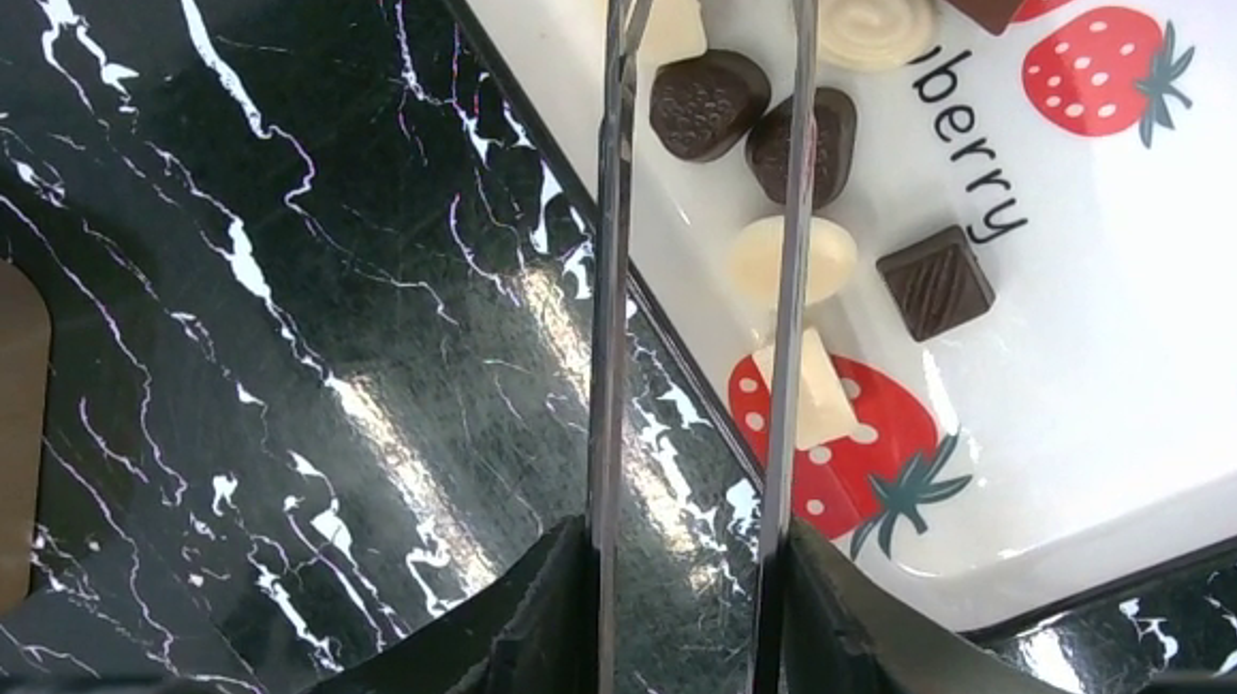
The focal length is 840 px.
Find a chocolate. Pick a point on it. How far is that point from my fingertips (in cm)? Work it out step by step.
Where the fingertips would meet: at (682, 532), depth ≈ 14.9 cm
Chocolate: at (936, 285), depth ≈ 23.8 cm
Ahead = object depth - fingertip depth = 23.8 - 14.9 = 8.9 cm
Right of the fingertips ≈ 7.1 cm
Down from the fingertips ≈ -5.9 cm
Distance = sqrt(ahead^2 + right^2 + down^2) = sqrt(8.9^2 + 7.1^2 + (-5.9)^2) = 12.8 cm
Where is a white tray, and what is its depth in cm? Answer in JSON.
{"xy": [1184, 265], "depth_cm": 23.7}
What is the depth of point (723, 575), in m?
0.31
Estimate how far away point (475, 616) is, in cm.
9.6
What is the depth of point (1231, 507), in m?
0.26
